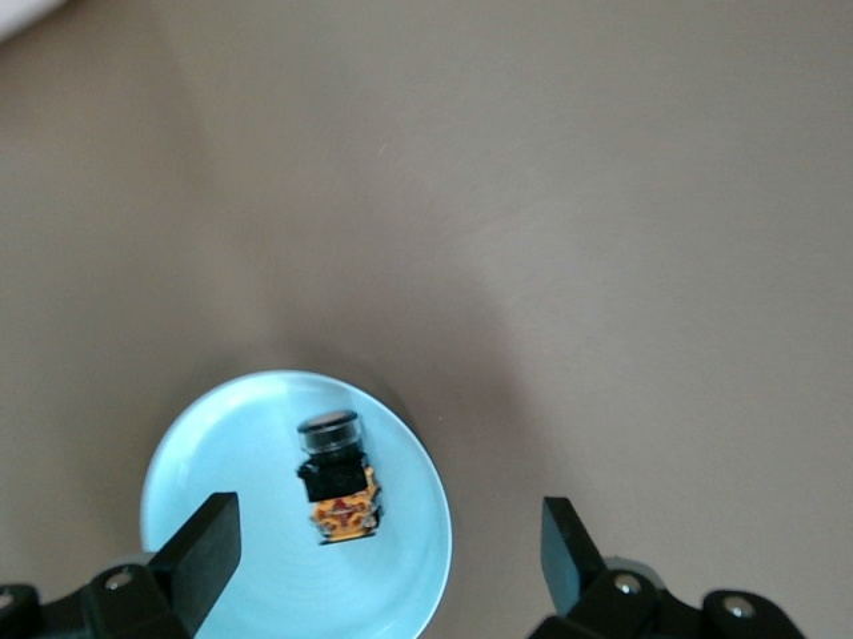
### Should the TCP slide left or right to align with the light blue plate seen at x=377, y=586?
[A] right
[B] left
[B] left

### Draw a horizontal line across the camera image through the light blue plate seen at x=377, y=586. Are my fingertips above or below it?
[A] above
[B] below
[A] above

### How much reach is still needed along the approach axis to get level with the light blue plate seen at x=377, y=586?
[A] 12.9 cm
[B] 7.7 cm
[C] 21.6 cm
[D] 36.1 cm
[A] 12.9 cm

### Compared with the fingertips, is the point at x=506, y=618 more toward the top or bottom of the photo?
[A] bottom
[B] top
[A] bottom

